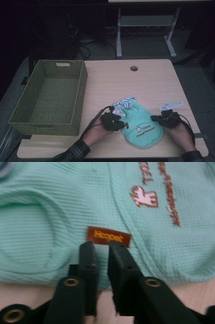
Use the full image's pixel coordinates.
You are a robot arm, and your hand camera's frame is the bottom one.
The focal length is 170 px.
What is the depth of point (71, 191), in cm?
12.2
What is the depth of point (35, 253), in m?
0.11
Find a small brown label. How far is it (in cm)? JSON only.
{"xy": [108, 236], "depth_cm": 10.8}
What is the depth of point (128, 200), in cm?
13.8
